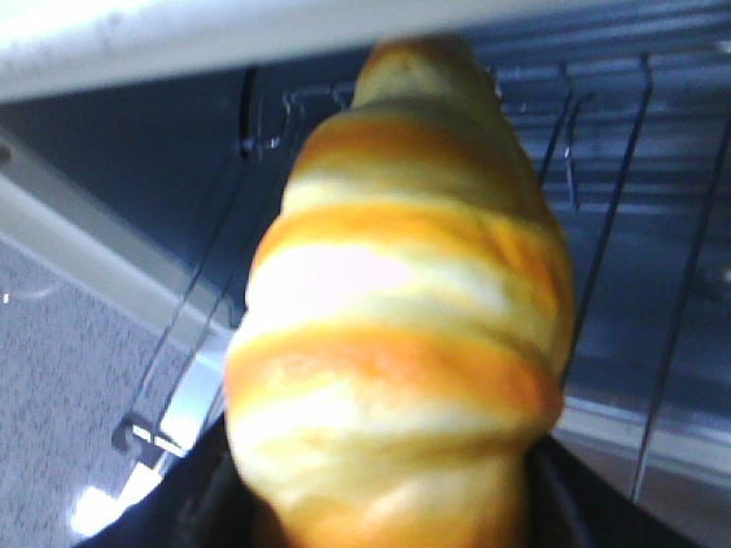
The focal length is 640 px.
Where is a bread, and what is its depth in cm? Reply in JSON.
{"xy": [401, 331], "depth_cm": 8.9}
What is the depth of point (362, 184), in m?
0.102
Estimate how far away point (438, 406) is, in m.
0.084
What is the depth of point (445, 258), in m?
0.093
